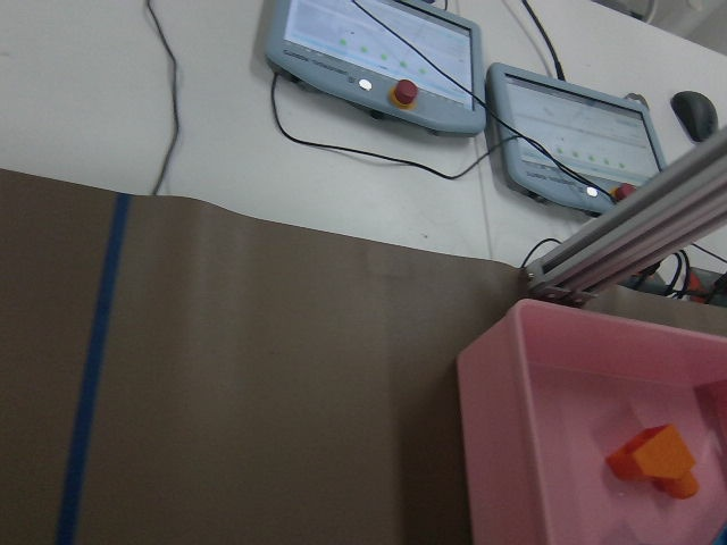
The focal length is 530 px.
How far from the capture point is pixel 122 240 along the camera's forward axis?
397 millimetres

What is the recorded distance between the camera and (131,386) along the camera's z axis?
35.6 centimetres

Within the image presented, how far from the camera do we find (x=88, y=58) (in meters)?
0.581

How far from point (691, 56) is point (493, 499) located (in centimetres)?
111.4

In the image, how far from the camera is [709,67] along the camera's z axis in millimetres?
1099

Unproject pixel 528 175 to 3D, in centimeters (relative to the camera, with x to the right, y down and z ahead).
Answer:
(21.9, -13.4, 70.5)

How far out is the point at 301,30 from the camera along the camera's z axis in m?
0.670

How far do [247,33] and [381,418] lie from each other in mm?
526

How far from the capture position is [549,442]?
0.455 meters

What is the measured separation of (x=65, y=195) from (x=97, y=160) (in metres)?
0.159

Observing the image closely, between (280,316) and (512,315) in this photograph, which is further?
(280,316)

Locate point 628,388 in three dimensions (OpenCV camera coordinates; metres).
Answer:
(0.257, 0.110, 0.512)

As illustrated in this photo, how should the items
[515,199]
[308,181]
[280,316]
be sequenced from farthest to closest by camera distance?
[515,199], [308,181], [280,316]

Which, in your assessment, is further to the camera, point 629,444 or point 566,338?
point 629,444

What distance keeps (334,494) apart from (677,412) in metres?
0.363

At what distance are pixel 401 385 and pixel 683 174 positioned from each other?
0.258 meters

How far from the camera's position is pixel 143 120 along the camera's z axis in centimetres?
57.2

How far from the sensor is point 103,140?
0.547 m

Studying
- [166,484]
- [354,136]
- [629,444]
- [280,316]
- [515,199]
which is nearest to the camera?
[166,484]

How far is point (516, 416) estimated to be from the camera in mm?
357

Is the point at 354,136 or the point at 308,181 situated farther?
the point at 354,136

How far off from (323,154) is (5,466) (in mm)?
448

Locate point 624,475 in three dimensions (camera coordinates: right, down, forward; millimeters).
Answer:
(225, 173, 457)
